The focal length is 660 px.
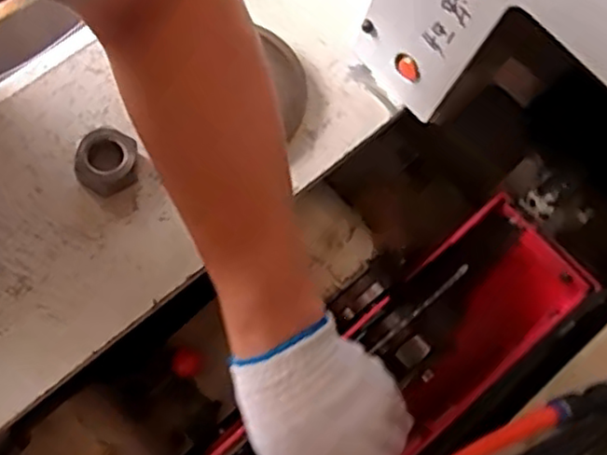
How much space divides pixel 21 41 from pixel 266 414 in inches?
30.37

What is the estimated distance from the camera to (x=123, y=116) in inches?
21.02

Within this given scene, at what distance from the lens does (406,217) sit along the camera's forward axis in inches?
27.44

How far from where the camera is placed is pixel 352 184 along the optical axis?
2.373 feet

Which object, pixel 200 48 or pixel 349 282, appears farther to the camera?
pixel 349 282

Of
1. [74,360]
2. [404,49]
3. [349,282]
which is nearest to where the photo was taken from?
[74,360]

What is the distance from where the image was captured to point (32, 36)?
94.9cm

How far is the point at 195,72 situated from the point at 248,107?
0.037 metres

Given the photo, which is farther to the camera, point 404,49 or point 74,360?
point 404,49

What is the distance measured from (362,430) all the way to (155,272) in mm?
189

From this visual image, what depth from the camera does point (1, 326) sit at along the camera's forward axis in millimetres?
449

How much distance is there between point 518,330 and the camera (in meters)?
0.613

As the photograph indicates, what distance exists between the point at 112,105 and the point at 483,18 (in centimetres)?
28.1

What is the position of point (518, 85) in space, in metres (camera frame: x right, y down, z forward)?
(0.173, -0.114, 0.587)

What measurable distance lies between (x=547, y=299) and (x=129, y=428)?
39.1 cm

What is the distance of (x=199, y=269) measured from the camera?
491 mm

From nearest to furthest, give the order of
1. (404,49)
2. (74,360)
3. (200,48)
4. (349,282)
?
(200,48) < (74,360) < (404,49) < (349,282)

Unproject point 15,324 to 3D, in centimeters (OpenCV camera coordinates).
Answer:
(-21.0, 7.1, 45.2)

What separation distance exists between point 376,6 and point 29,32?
63.0cm

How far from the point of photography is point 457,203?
716mm

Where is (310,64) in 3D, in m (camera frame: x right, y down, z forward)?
(0.002, -0.132, 0.566)

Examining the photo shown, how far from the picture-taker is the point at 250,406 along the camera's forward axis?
0.422 meters

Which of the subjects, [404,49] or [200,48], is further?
[404,49]
